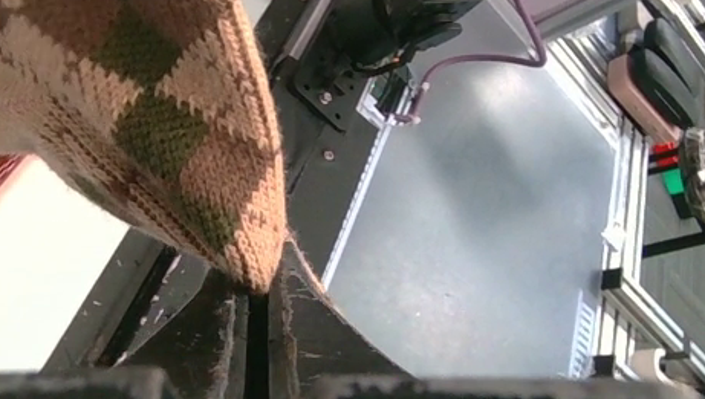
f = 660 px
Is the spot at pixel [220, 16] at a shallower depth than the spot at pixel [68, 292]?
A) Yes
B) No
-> A) Yes
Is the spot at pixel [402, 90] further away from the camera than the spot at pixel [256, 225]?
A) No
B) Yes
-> B) Yes
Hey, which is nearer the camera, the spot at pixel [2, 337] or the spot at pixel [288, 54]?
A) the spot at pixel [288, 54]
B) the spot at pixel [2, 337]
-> B) the spot at pixel [2, 337]
